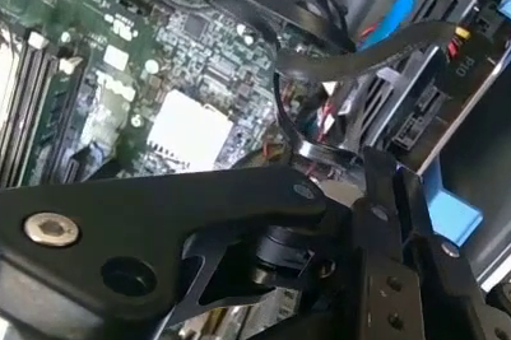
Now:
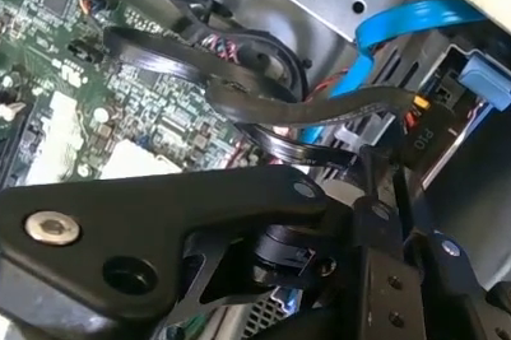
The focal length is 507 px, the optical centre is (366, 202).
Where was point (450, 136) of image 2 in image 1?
[489, 65]
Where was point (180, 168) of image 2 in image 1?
[226, 116]
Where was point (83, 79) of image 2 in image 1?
[133, 33]
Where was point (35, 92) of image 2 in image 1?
[90, 46]
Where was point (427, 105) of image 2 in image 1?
[468, 34]
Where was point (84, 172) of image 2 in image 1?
[137, 122]
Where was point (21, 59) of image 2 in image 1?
[76, 15]
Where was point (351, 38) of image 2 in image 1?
out of view
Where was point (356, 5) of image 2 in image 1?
out of view
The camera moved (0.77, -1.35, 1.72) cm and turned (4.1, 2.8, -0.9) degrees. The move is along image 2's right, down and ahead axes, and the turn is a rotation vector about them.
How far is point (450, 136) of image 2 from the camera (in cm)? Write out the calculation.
Same point in image 1: (489, 65)
Lens distortion: small
With the camera's turn undone = (489, 65) rotated by (-4.1, -2.8, 0.9) degrees = (463, 106)
Shift in y = 106 - 136 = -30 px
Pixels from centre = 106 - 202 = -96 px
Depth = (focal length * move down - pixels from centre * move ahead) / shift = (507 * (-1.35) - (-96) * 1.72) / (-30) = (-684.45 - (-165.12)) / (-30) = -519.33 / (-30) = 17.3 cm
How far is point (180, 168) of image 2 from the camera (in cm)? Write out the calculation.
Same point in image 1: (226, 116)
Lens distortion: small
With the camera's turn undone = (226, 116) rotated by (-4.1, -2.8, 0.9) degrees = (202, 150)
Shift in x = 202 - 180 = 22 px
Pixels from centre = 202 - 366 = -164 px
Depth = (focal length * move right - pixels from centre * move ahead) / shift = (507 * 0.77 - (-164) * 1.72) / 22 = (390.39 - (-282.08)) / 22 = 672.47 / 22 = 30.6 cm
